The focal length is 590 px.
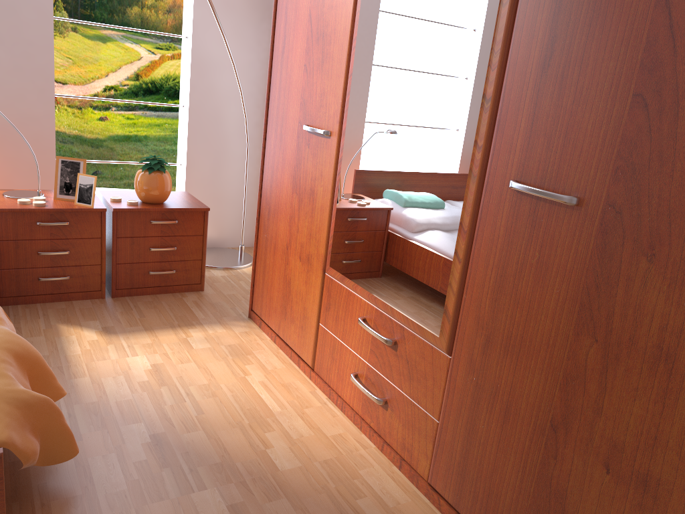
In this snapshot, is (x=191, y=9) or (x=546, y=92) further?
(x=191, y=9)

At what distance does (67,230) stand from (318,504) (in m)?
1.68

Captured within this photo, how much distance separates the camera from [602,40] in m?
1.13

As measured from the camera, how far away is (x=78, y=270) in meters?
2.63

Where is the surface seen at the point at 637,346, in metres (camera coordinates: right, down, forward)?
(0.54, 0.16, 1.10)

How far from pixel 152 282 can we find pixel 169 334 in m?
0.46

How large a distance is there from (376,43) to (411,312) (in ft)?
2.61

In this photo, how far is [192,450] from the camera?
68.2 inches

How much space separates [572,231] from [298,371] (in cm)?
134

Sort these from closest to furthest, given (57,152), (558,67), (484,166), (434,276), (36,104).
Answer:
(558,67) → (484,166) → (434,276) → (36,104) → (57,152)

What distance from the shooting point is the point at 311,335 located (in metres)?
2.20

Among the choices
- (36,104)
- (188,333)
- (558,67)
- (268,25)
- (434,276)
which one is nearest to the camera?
(558,67)

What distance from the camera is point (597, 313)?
116cm

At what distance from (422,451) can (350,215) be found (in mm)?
752

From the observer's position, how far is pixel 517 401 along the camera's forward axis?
1351 mm

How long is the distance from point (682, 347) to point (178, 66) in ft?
15.5

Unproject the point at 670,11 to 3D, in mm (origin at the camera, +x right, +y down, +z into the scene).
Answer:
(561, -421, 1015)

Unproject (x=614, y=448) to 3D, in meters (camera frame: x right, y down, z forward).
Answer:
(0.52, 0.37, 1.14)

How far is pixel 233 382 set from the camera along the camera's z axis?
213cm

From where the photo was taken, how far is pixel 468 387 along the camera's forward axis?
1488 mm

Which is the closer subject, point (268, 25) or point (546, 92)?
point (546, 92)

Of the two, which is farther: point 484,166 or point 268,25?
point 268,25

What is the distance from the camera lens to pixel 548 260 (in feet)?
4.13
